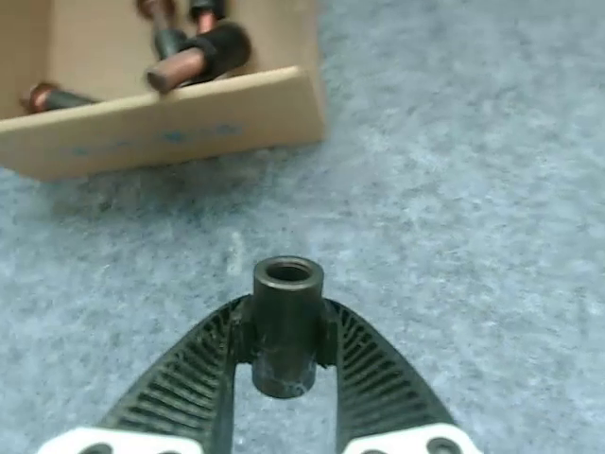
The longest visible dimension of the black cylindrical metal sleeve at pixel (288, 306) is 3.7 centimetres.
From the viewpoint of this photo, the black cylindrical metal sleeve at pixel (288, 306) is 10.3 centimetres away.
From the image, the width of the black cylindrical metal sleeve at pixel (288, 306) is estimated at 1.7 centimetres.
The distance between the lens and the copper bolt at pixel (185, 65) is 15.9 centimetres.
